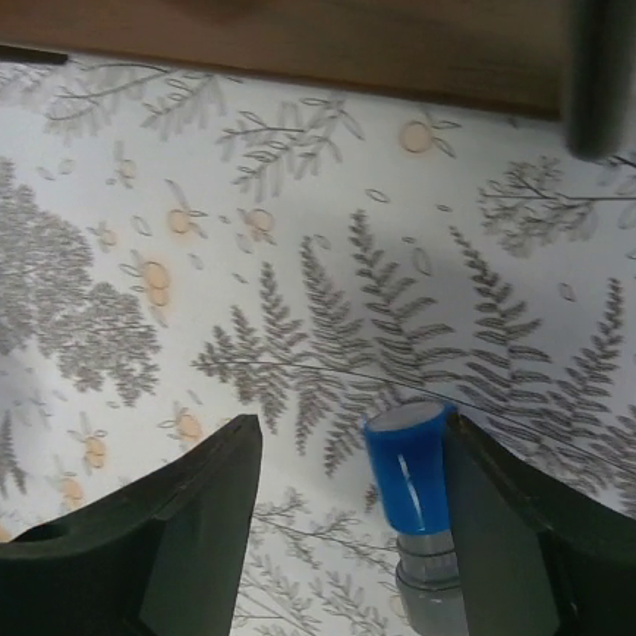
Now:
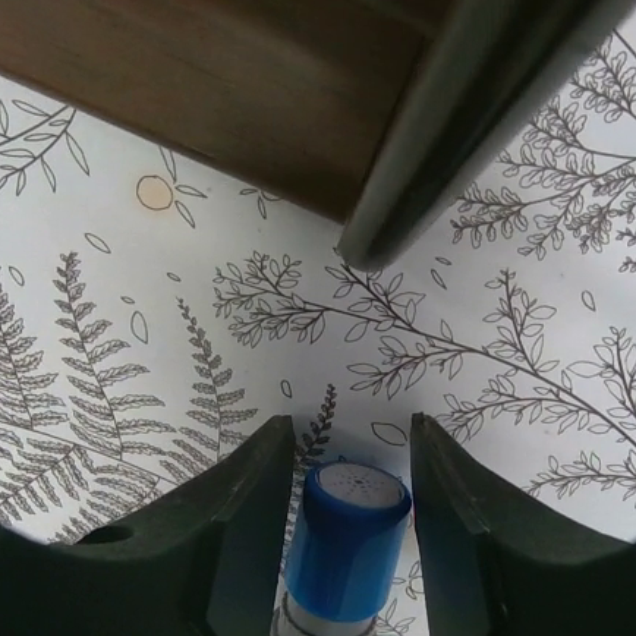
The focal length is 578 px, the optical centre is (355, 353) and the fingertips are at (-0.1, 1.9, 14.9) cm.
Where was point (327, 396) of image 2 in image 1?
[611, 291]
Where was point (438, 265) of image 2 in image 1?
out of view
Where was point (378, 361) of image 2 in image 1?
out of view
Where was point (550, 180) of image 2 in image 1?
out of view
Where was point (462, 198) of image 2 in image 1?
out of view
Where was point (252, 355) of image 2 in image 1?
[527, 265]
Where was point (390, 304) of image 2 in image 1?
out of view
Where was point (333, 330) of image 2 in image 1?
[605, 220]
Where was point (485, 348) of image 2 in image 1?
out of view
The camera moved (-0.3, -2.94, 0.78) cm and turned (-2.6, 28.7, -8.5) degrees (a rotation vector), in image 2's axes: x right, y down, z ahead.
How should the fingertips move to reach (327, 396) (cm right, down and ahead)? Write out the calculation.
Match in image 1: (611, 291)
Lens distortion: small
Corrected for the turn = (611, 291) rotated by (2.6, -28.7, 8.5) degrees = (315, 285)
Shift in y = 285 - 396 = -111 px
Pixels from centre = 285 - 353 = -68 px
Depth = (focal length × move down - pixels from centre × move ahead) / shift = (578 × (-2.94) - (-68) × 0.78) / (-111) = (-1699.32 - (-53.04)) / (-111) = -1646.28 / (-111) = 14.8 cm
Right of the camera = (x - centre x) × depth / focal length = (327 - 355) × 14.8 / 578 = -0.7 cm
Down from the camera = (y - centre y) × depth / focal length = (396 - 353) × 14.8 / 578 = 1.1 cm
Offset = (right, down, depth) - fingertips = (-0.7, 1.1, 14.8) - (-0.1, 1.9, 14.9) = (-0.6, -0.8, -0.1) cm
Between the fingers? maybe
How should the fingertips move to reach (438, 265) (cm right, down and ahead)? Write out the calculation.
Match in image 1: out of view, so can't triangulate
Depth ≈ 13.9 cm
Right of the camera = (x - centre x) × depth / focal length = (438 - 355) × 13.9 / 578 = 2.0 cm
Down from the camera = (y - centre y) × depth / focal length = (265 - 353) × 13.9 / 578 = -2.1 cm
Offset = (right, down, depth) - fingertips = (2.0, -2.1, 13.9) - (-0.1, 1.9, 14.9) = (2.1, -4.0, -1.0) cm
Between the fingers? no
